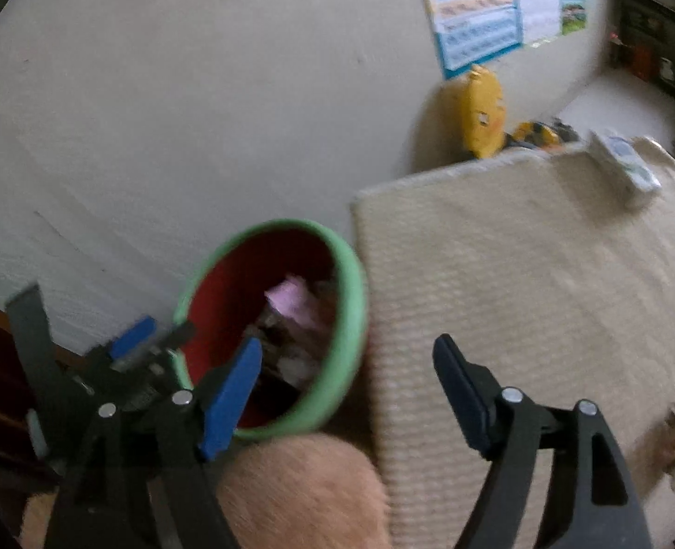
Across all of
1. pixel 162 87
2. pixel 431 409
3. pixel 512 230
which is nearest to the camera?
pixel 431 409

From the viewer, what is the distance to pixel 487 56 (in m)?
0.50

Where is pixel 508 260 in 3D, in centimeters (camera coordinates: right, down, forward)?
(15.9, -1.2, 23.4)

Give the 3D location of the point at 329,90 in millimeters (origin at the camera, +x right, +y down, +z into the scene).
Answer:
(-17, -312, 413)

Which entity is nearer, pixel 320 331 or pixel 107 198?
pixel 320 331

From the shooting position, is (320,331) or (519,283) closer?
(519,283)

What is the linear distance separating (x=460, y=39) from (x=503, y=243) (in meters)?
0.54

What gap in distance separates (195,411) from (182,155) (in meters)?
0.41

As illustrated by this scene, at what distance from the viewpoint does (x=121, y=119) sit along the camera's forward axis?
0.27m

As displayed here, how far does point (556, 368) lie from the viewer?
0.570 feet

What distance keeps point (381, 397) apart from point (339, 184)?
0.45 metres

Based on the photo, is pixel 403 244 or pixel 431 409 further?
pixel 403 244

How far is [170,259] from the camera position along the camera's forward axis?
1.526ft

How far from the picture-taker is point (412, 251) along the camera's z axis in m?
0.28

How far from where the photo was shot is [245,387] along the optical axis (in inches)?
3.77

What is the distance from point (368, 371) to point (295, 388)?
0.12 metres

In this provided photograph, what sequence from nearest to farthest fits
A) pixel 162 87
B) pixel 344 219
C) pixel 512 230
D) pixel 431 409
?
pixel 431 409 → pixel 512 230 → pixel 162 87 → pixel 344 219

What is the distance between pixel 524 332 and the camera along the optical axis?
0.655 ft

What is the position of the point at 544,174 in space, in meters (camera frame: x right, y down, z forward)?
(0.242, -0.116, 0.256)

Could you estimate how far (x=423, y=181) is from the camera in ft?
1.03

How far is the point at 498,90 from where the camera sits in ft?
1.65

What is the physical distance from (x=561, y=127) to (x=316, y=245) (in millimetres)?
1034

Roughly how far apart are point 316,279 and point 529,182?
284 mm
